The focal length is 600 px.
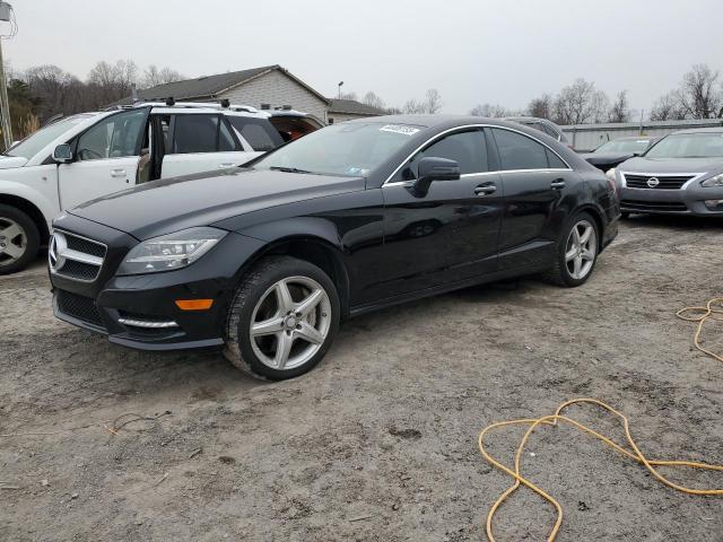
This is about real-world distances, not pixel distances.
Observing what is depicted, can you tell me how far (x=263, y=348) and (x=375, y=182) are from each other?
1.29 meters

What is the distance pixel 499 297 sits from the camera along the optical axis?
5270 millimetres

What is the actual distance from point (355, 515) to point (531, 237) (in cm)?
328

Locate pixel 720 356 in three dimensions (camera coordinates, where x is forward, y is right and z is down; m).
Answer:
(3.92, 2.35, 0.56)

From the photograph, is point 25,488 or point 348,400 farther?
point 348,400

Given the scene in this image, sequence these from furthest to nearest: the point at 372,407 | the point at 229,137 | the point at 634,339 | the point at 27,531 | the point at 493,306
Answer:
the point at 229,137, the point at 493,306, the point at 634,339, the point at 372,407, the point at 27,531

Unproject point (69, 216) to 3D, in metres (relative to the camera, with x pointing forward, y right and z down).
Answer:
(3.70, -1.81, -0.34)

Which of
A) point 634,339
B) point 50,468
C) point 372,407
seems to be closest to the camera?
point 50,468

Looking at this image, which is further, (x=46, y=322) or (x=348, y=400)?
(x=46, y=322)

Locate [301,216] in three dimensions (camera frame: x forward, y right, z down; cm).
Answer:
(348, -35, -32)

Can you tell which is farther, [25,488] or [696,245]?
[696,245]

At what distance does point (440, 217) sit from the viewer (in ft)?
13.7

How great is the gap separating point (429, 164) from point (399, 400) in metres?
1.57

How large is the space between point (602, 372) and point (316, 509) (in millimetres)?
2133

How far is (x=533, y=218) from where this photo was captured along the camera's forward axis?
496cm

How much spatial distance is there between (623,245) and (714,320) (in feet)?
10.8

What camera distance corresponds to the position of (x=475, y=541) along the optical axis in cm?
218

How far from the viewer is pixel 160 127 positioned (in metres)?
6.89

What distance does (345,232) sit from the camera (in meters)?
3.66

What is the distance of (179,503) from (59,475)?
0.60 meters

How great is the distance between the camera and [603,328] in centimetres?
446

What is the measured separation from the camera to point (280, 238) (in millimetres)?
3346

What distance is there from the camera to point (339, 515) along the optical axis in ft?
7.62
